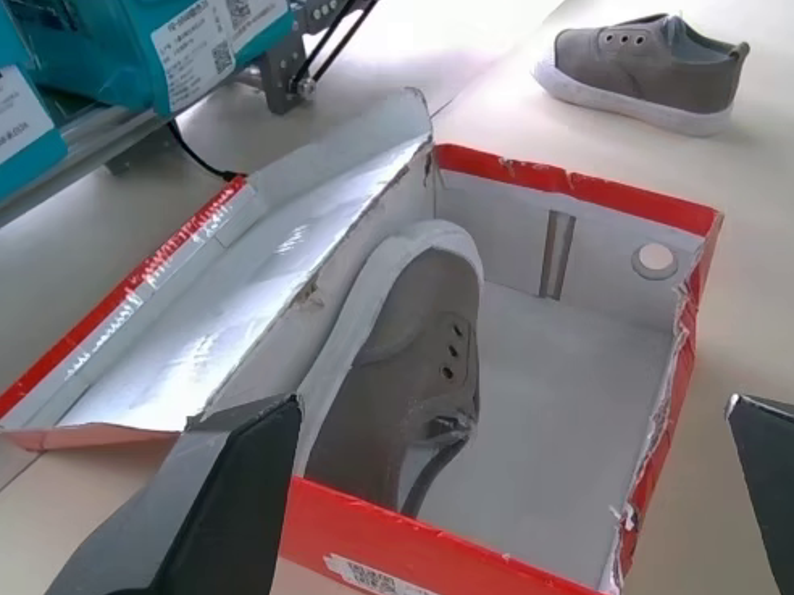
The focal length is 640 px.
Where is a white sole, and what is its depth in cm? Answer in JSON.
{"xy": [564, 86], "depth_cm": 50.3}
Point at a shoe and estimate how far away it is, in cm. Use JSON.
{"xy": [652, 70], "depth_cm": 46.0}
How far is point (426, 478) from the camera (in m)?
0.284
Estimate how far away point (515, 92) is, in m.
0.521
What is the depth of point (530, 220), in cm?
33.1
